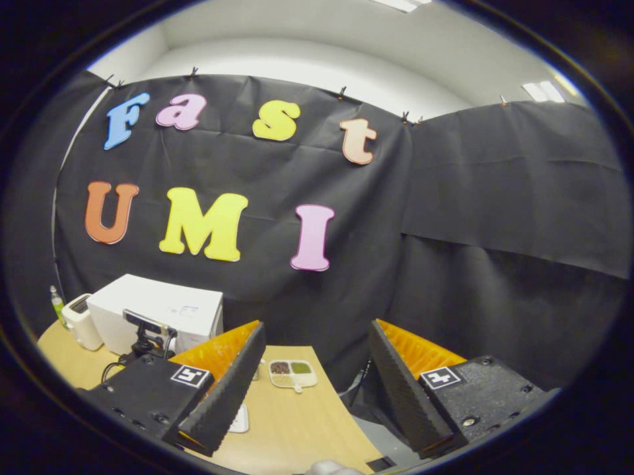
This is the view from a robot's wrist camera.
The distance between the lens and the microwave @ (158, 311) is 0.441 metres.
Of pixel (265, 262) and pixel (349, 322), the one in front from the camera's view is pixel (265, 262).
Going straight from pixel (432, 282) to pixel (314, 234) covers 0.578 metres.
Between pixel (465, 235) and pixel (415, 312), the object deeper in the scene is pixel (415, 312).
